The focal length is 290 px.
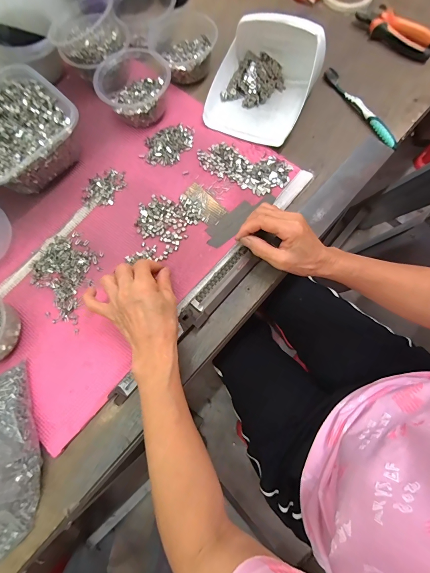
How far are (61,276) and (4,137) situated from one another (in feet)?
0.77

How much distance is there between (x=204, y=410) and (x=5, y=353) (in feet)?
2.48

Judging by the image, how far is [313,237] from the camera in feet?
1.21

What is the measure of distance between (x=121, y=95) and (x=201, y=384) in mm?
867

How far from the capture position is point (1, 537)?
1.108 feet

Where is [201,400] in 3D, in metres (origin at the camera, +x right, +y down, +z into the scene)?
(-0.049, 0.400, 1.018)

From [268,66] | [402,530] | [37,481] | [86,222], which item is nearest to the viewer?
[402,530]

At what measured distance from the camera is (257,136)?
18.34 inches

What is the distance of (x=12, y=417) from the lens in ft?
1.12

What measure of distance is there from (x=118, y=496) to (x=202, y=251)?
0.97 m

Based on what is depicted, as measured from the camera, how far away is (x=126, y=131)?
488 millimetres

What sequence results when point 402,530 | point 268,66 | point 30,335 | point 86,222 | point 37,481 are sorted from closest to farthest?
point 402,530 → point 37,481 → point 30,335 → point 86,222 → point 268,66

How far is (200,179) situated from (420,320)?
0.37 m

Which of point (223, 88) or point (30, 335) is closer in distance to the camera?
point (30, 335)

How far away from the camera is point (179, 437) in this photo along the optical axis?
0.978 ft

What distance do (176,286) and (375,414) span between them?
308mm

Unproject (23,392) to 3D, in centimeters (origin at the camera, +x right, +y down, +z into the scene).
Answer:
(-24.1, 13.3, 36.4)

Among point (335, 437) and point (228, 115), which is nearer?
point (335, 437)

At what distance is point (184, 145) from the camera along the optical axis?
47.1 cm

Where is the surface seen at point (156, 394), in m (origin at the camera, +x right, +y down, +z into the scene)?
(-0.062, 0.115, 0.308)

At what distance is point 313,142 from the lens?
18.57 inches

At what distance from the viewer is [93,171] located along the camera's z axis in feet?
1.54

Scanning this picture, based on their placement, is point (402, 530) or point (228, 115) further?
point (228, 115)
